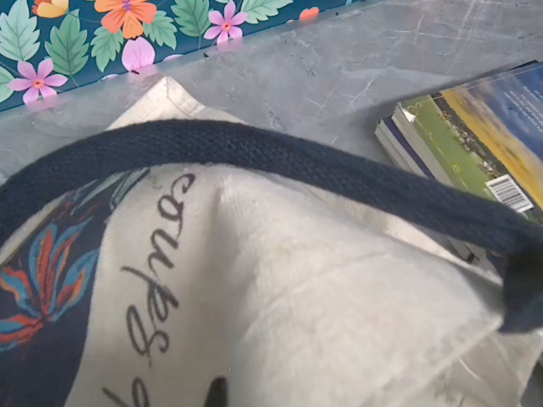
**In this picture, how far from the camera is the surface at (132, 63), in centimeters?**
approx. 52.5 centimeters

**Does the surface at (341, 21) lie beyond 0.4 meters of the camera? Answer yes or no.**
yes

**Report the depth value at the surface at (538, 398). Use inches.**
approx. 13.7 inches

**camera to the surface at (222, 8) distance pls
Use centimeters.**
approx. 52.5 centimeters

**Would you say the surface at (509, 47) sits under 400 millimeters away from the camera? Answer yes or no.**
no

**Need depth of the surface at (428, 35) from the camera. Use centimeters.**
approx. 56.8 centimeters

